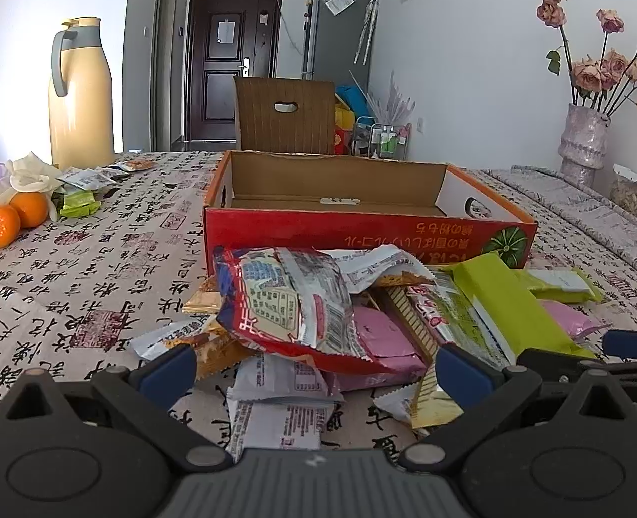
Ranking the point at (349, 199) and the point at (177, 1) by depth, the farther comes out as the point at (177, 1).
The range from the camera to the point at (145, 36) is 260.5 cm.
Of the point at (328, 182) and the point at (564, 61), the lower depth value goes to the point at (328, 182).
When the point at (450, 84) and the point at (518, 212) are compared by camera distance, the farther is the point at (450, 84).
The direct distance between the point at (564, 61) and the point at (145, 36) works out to 316.6 cm.
